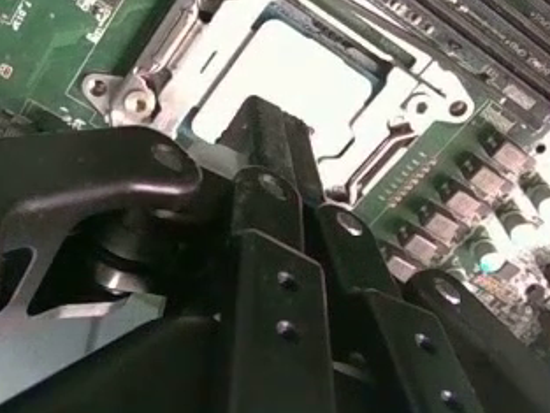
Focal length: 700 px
Between the point at (x=543, y=299) and the point at (x=276, y=14), the greater distance from the camera belongs to the point at (x=543, y=299).
In the real scene, the point at (x=406, y=48) and the point at (x=276, y=14) are separated by 1.6 in, point to point.
Of the point at (x=213, y=208) and the point at (x=310, y=81), the camera is closer to the point at (x=213, y=208).
Seen from the camera, the point at (x=406, y=48) lies at a depth of 8.1 in.
Relative to the camera, the point at (x=267, y=21) sits at a depth of 7.6 in.
